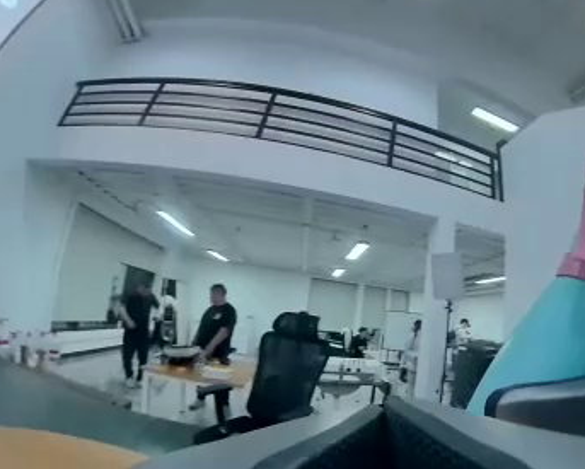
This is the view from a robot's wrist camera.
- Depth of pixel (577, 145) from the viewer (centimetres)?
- 142.8 centimetres
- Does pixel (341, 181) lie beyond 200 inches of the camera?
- no
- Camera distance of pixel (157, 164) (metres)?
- 2.583 metres
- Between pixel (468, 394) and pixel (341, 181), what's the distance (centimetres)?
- 220.8 centimetres
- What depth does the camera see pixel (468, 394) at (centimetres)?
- 138.1 centimetres
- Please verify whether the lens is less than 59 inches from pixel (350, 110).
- no
